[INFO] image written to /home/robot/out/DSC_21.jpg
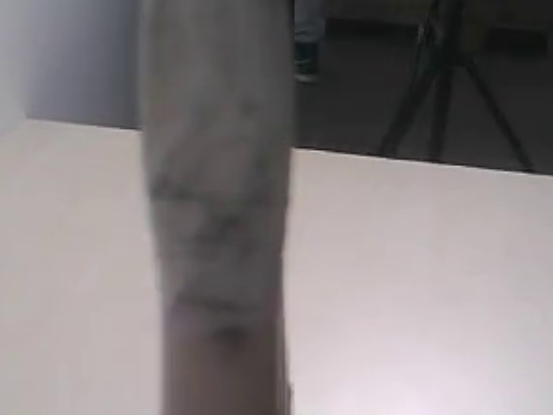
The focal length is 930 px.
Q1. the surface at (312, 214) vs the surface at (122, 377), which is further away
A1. The surface at (312, 214).

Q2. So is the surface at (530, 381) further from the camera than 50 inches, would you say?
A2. No.

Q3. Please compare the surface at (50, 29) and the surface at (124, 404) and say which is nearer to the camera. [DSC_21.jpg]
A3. The surface at (124, 404).

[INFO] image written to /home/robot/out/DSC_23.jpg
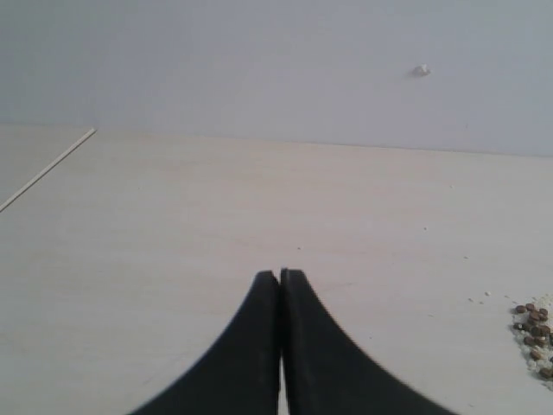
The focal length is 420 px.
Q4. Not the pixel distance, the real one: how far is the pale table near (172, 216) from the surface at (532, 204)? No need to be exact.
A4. 18 inches.

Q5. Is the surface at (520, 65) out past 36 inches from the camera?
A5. No.

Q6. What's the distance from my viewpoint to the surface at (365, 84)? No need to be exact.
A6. 26 inches.

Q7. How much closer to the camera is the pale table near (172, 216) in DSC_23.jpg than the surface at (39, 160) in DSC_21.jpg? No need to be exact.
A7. 15 inches.

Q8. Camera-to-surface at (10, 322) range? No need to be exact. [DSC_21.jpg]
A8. 24 inches.

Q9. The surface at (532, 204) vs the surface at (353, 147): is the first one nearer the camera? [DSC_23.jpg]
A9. Yes.

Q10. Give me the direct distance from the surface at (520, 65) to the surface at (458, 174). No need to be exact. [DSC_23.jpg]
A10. 7 inches.

